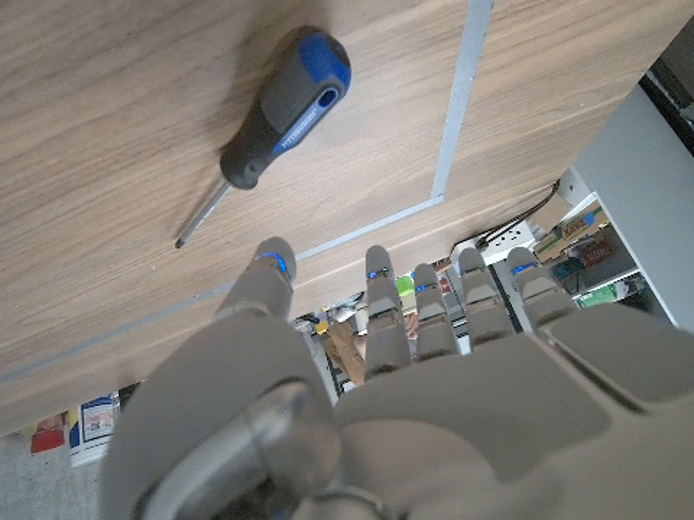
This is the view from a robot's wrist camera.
Q: Ranking point [90, 435] and point [237, 218] by distance from the camera, which comes out farther? Reply in plain English.
A: Between point [90, 435] and point [237, 218], the one lying at greater depth is point [90, 435].
Q: Point [62, 402] or point [607, 39]: which one is farther away from the camera? Reply in plain English.
A: As for point [62, 402] and point [607, 39], the farther away is point [62, 402].
Q: Which has the larger distance to the camera, point [295, 101] or point [684, 58]? Reply in plain English.
A: For point [295, 101] versus point [684, 58], the deeper object is point [684, 58].
